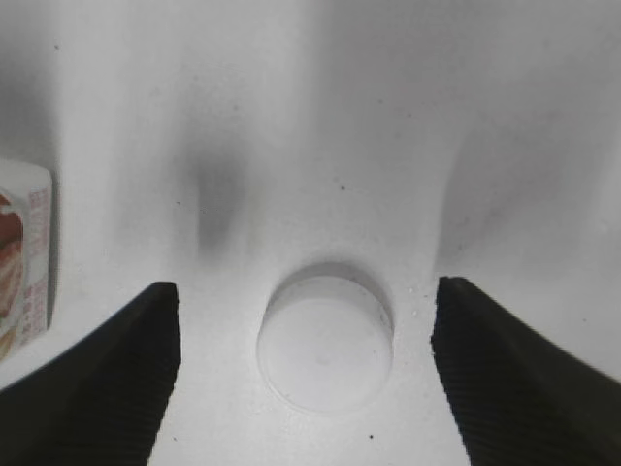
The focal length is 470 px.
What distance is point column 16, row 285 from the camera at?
approximately 12.2 centimetres
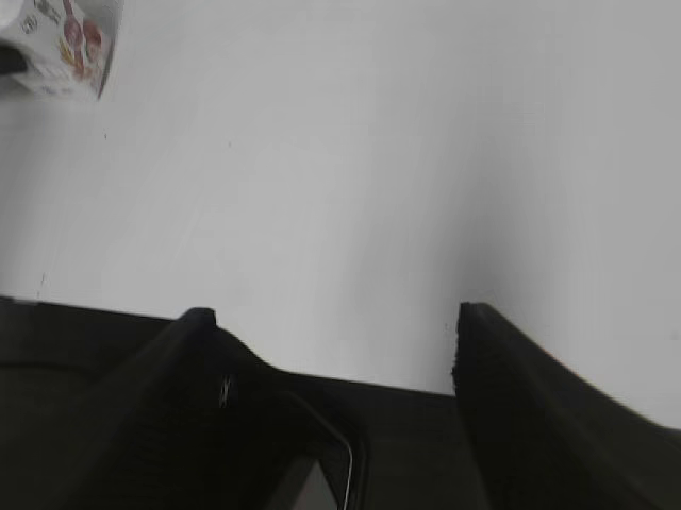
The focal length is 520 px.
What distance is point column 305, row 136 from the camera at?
approximately 36.8 centimetres
